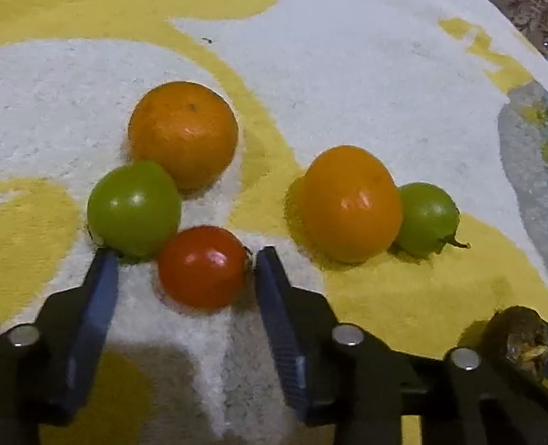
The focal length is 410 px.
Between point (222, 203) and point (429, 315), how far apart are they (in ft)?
0.30

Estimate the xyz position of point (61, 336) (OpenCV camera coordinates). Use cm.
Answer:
(-4.3, 2.6, 7.5)

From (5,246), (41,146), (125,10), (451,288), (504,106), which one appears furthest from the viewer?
(504,106)

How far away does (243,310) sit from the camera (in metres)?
0.13

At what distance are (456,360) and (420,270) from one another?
0.08m

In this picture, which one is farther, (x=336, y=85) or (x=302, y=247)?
(x=336, y=85)

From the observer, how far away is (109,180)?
0.368 ft

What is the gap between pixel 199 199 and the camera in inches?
5.74

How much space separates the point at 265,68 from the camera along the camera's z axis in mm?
191

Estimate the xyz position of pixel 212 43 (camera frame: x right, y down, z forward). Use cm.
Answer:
(-2.9, -9.0, 18.9)

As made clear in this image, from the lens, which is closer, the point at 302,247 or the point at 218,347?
the point at 218,347

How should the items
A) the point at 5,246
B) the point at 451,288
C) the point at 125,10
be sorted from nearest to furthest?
the point at 5,246 → the point at 451,288 → the point at 125,10

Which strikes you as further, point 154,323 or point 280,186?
point 280,186

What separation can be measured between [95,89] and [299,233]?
0.10 metres

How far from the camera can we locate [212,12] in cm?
20.6

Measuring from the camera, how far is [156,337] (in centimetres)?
11.7

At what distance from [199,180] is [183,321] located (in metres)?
0.05

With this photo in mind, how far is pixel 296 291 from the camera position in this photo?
104 millimetres

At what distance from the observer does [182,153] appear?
126 mm

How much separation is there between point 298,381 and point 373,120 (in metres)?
0.15

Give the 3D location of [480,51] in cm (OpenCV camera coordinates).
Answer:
(16.5, -11.9, 26.1)

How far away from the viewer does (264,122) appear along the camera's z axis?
174mm

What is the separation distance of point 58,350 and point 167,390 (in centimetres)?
4.6
